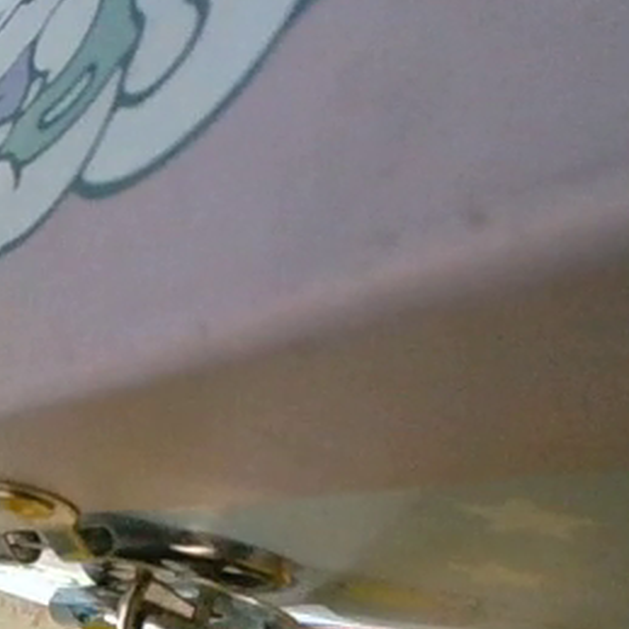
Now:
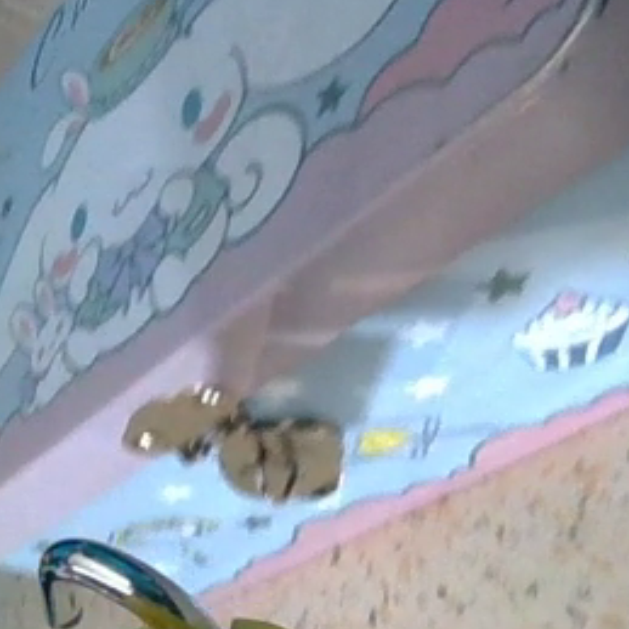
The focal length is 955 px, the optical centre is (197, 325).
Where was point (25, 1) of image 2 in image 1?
out of view
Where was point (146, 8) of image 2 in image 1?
out of view
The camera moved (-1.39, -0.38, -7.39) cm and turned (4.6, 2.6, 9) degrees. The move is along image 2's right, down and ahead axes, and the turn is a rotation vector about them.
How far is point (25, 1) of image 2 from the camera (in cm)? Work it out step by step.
Same point in image 1: out of view, so can't triangulate
Depth ≈ 55.0 cm
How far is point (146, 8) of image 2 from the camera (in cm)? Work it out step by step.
Same point in image 1: out of view, so can't triangulate
Depth ≈ 18.6 cm
